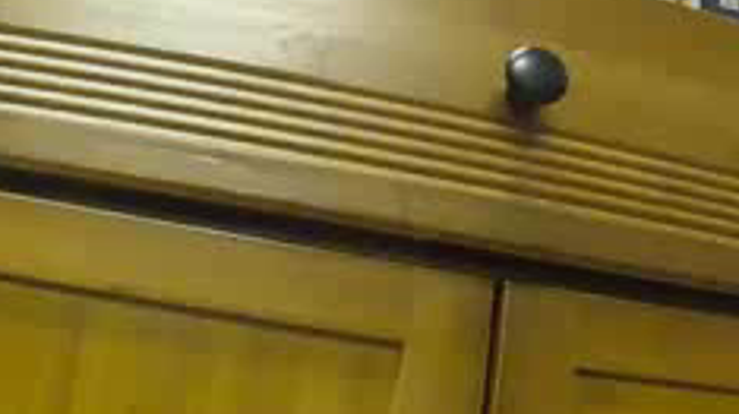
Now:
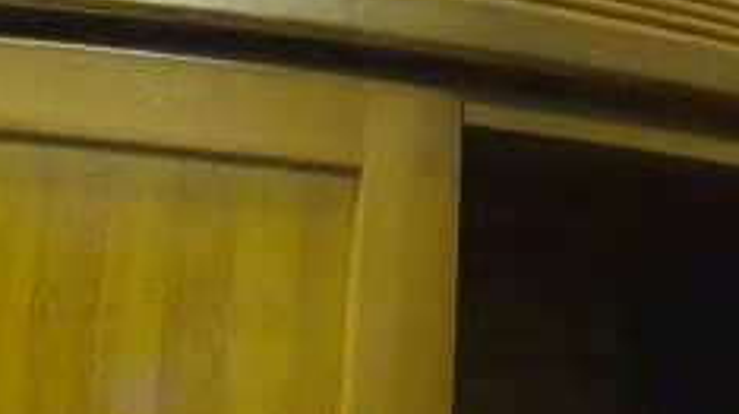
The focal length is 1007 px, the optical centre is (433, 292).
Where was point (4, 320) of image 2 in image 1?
out of view
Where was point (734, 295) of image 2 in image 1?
out of view
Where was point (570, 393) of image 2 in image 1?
out of view
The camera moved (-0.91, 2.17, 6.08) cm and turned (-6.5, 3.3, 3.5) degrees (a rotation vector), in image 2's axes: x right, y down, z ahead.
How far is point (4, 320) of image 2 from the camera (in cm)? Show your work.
Same point in image 1: out of view, so can't triangulate
Depth: about 26.0 cm
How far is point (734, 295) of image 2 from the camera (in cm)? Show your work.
Same point in image 1: out of view, so can't triangulate
Depth: about 57.5 cm
